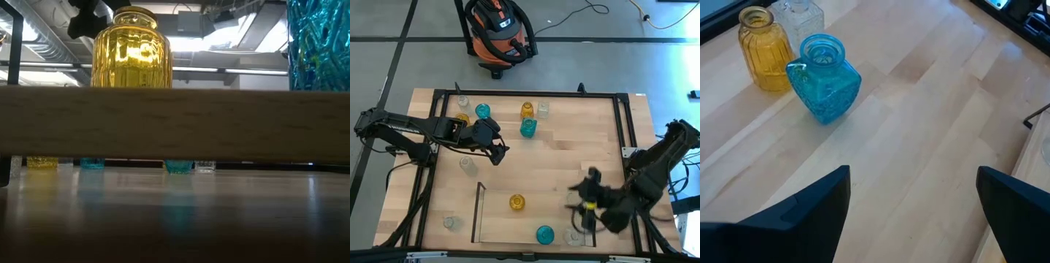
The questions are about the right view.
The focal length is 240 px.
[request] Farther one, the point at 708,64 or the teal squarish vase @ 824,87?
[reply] My answer is the point at 708,64.
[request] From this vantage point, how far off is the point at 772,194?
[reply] Roughly 30.9 cm.
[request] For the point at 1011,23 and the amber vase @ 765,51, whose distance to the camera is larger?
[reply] The point at 1011,23 is the farther one.
